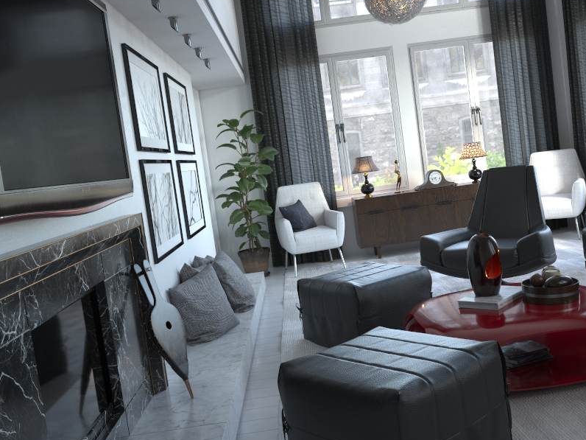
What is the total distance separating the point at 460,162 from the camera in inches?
266

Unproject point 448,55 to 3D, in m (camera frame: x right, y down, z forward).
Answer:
(1.61, -1.69, 6.66)

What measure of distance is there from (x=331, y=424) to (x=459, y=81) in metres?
5.35

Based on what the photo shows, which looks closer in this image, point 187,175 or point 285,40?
point 187,175

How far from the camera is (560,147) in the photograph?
22.0 ft

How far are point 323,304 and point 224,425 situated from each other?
134 cm

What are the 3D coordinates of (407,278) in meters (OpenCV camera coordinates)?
(0.63, 0.32, 3.56)

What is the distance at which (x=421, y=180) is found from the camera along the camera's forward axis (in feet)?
22.1

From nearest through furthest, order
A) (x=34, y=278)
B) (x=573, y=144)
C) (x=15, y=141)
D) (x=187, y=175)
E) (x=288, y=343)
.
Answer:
1. (x=15, y=141)
2. (x=34, y=278)
3. (x=288, y=343)
4. (x=187, y=175)
5. (x=573, y=144)

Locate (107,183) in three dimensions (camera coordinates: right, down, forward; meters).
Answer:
(-0.61, -0.12, 2.19)

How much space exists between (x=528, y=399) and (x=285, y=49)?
473 centimetres

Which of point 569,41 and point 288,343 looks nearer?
point 288,343

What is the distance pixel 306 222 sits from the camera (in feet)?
20.2

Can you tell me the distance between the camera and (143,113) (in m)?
3.41

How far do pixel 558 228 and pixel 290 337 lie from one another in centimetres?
392

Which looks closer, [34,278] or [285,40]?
[34,278]

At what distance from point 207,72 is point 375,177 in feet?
7.09

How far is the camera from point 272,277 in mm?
6164

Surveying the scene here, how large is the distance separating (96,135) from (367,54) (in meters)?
4.89

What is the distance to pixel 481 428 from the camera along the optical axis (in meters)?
2.04

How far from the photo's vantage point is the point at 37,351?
5.91ft

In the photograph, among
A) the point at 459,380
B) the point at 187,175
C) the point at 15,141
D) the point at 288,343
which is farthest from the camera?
the point at 187,175

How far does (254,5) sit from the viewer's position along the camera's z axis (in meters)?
6.49
